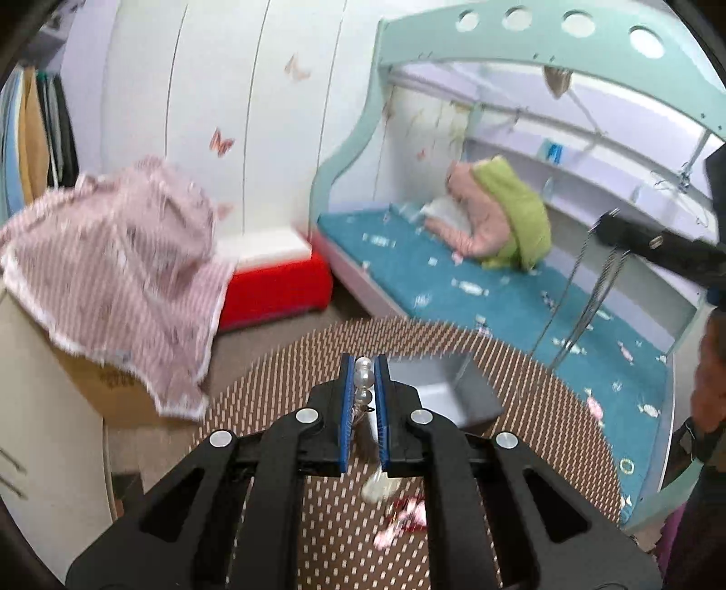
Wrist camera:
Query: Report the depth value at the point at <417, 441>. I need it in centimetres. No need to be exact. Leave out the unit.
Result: 7
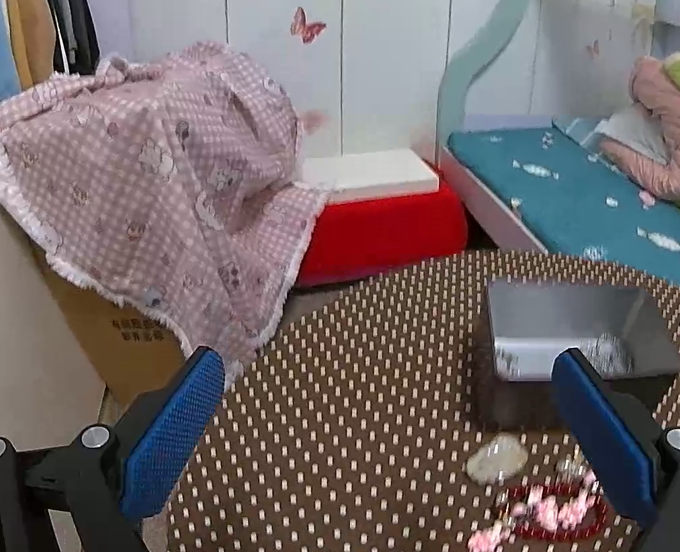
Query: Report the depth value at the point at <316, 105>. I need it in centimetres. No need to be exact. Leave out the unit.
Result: 139
